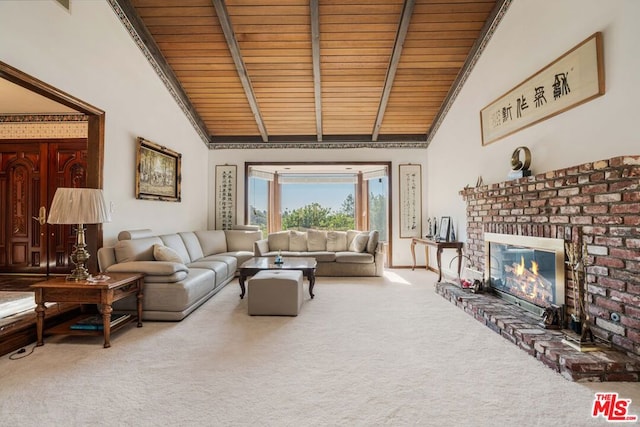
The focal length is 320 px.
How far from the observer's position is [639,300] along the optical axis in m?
2.18

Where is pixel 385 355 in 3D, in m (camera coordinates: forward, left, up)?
(2.56, -0.52, -1.13)

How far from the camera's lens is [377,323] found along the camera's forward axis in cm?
332

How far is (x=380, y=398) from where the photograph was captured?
1959 millimetres

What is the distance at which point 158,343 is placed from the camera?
2.81 m

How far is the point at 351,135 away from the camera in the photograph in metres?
6.76

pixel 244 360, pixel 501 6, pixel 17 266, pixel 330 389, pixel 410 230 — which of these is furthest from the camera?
pixel 410 230

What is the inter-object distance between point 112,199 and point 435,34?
467 centimetres

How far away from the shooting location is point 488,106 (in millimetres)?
4270

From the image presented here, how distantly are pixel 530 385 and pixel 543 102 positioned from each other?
266 centimetres

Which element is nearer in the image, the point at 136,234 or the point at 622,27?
the point at 622,27

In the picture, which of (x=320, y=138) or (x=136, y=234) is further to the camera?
(x=320, y=138)

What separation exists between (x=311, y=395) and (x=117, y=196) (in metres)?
3.38

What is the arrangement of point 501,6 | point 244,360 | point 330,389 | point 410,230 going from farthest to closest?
point 410,230
point 501,6
point 244,360
point 330,389

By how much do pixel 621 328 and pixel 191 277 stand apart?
390cm

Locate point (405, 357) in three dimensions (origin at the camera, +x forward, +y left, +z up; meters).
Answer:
(2.53, -0.67, -1.13)

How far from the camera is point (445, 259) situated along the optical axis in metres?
5.82

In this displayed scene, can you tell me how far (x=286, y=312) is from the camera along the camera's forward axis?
140 inches

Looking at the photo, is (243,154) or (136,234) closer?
(136,234)

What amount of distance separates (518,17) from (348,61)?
2.18 meters

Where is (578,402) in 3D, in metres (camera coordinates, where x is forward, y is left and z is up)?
(1.91, -1.53, -1.12)

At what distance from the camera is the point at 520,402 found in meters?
1.91

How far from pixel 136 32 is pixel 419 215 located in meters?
5.72
